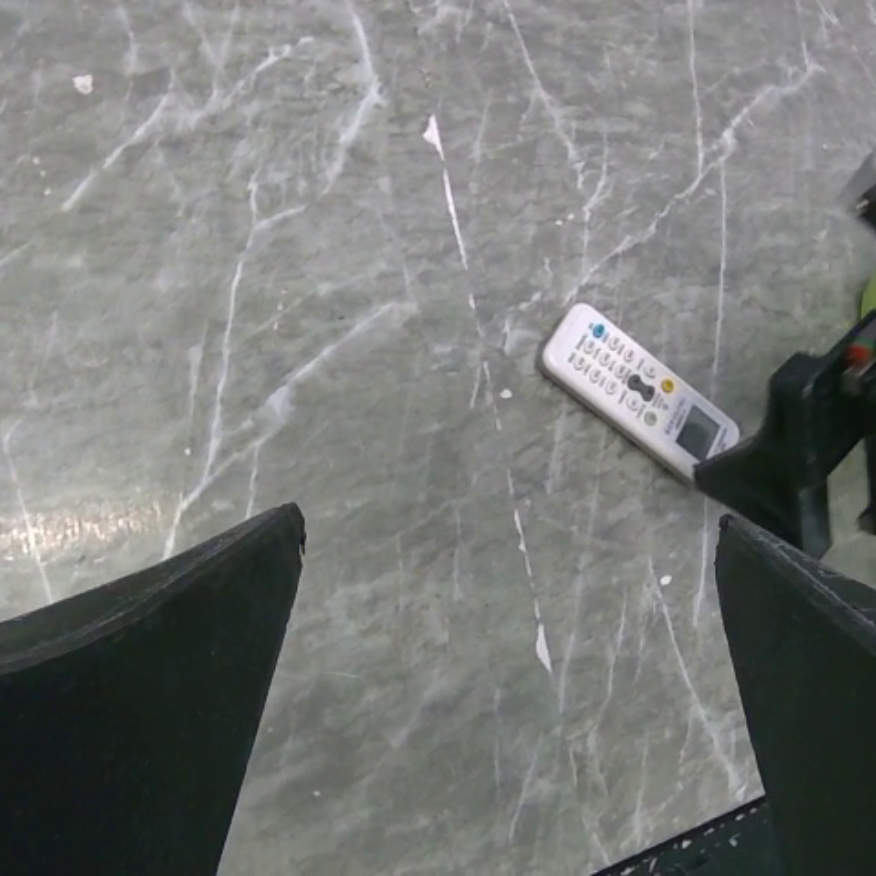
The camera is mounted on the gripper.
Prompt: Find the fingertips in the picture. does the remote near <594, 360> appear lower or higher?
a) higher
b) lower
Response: a)

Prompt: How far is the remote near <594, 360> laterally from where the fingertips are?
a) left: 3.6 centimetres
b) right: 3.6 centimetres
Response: b)

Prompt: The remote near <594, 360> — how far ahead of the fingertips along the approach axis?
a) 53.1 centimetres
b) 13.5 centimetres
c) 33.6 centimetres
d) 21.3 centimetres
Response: d)

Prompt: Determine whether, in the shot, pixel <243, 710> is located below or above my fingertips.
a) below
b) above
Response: a)

